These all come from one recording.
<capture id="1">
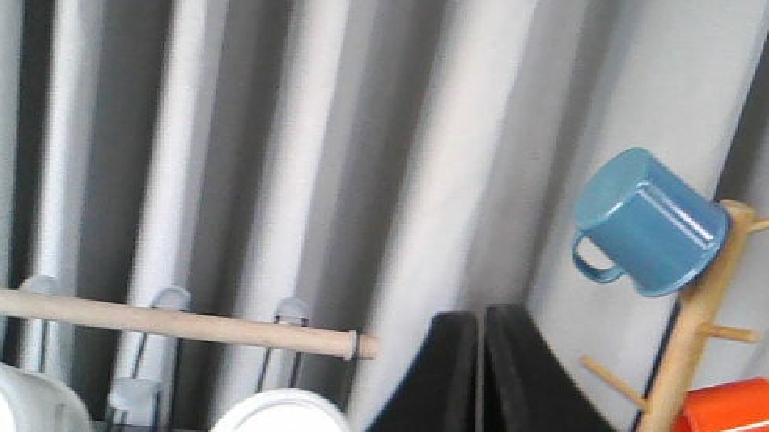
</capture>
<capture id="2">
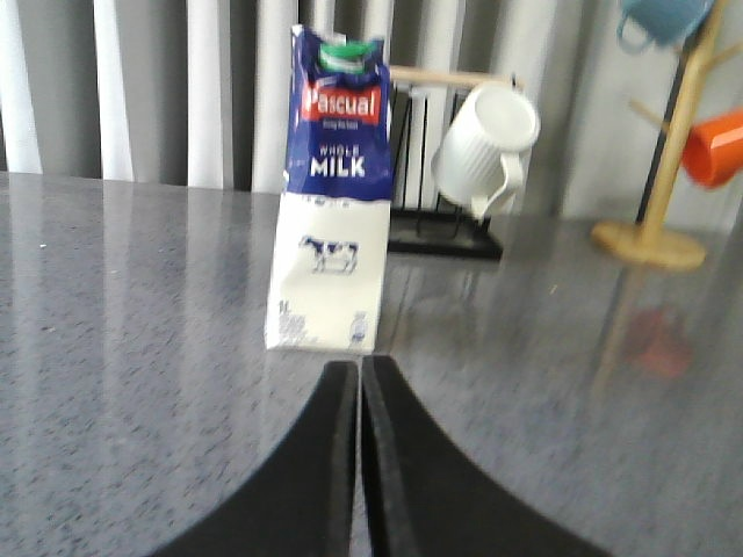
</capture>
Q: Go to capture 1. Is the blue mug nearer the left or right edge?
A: Right
